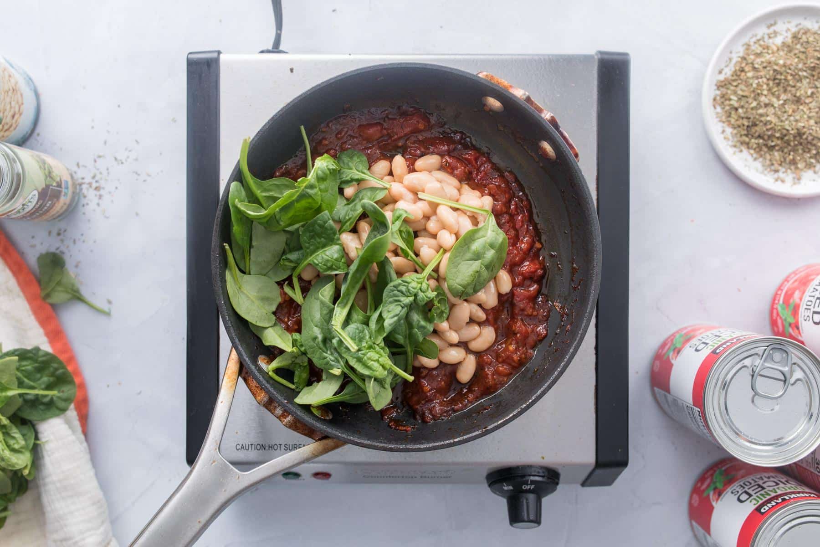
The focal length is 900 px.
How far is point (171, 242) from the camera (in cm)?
68.4
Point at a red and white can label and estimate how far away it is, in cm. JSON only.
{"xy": [690, 371], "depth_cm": 60.3}
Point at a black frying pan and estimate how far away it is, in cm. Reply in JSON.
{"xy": [507, 152], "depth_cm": 59.5}
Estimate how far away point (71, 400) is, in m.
0.65
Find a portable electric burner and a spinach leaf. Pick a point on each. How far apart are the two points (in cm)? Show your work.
Portable electric burner: at (548, 425), depth ≈ 59.1 cm
Spinach leaf: at (361, 267), depth ≈ 51.8 cm
Gap across the image ≈ 15.7 cm
Depth gap = 59.1 − 51.8 = 7.3 cm
Distance = √(gap across the image² + depth gap²) = √(15.7² + 7.3²) = 17.3 cm
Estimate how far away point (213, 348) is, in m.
0.60
